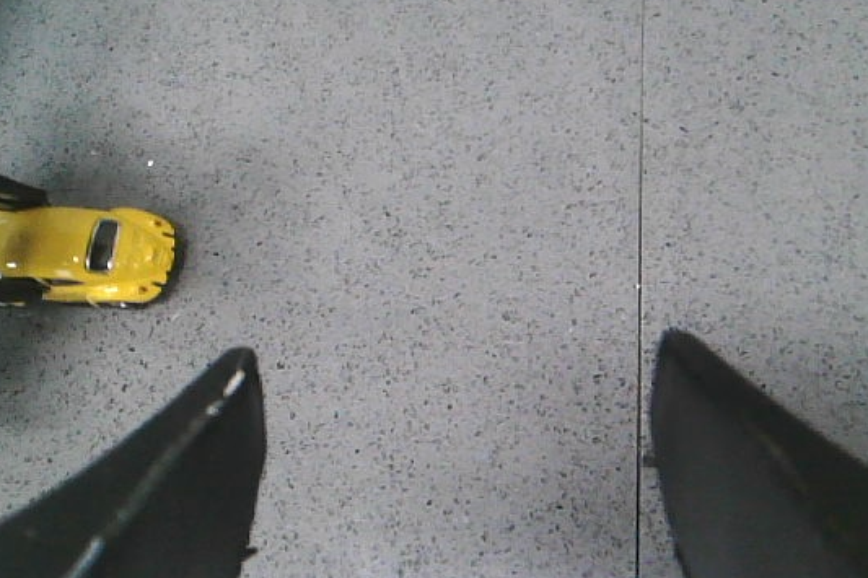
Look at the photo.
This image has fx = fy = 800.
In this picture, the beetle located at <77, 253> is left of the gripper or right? left
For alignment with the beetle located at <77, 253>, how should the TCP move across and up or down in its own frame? left 175 millimeters, down 89 millimeters
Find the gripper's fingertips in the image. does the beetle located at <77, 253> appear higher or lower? higher
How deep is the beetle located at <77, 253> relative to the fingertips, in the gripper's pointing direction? approximately 233 millimeters
